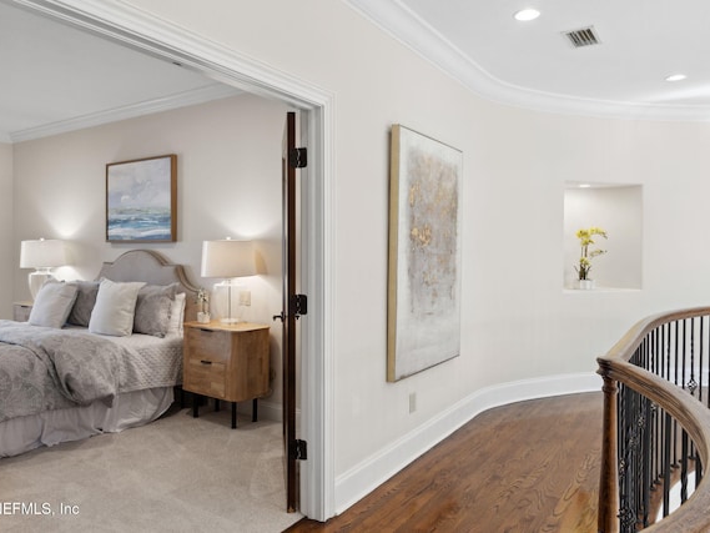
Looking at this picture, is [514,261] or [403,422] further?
[514,261]

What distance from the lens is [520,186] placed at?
4920 millimetres

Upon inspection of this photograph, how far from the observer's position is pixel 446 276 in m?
3.82

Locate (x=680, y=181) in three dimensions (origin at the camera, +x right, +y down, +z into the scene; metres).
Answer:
(3.20, -0.83, 5.42)

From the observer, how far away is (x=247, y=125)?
4427mm

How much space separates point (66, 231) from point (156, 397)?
8.86 feet

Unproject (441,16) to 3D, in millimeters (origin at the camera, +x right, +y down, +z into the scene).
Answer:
(516, -1497, 3271)

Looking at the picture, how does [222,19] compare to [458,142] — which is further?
[458,142]

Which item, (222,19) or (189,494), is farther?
(189,494)

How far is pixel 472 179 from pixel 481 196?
0.21m

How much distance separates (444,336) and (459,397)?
692 mm

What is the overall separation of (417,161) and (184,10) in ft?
6.01

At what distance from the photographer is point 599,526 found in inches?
88.8

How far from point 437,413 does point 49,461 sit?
2569 millimetres

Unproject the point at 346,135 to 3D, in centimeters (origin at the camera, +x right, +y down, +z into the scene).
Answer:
(-5, -68, 283)

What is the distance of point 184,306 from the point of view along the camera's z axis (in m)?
4.68

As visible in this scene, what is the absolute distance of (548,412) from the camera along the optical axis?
15.0 ft

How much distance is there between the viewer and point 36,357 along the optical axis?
3577mm

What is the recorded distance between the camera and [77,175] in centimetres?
576

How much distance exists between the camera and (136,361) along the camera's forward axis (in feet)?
13.5

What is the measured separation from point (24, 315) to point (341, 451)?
4410mm

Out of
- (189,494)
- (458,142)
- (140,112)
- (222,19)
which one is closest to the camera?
(222,19)

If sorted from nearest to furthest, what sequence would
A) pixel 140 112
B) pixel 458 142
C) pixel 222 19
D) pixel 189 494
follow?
pixel 222 19 < pixel 189 494 < pixel 458 142 < pixel 140 112
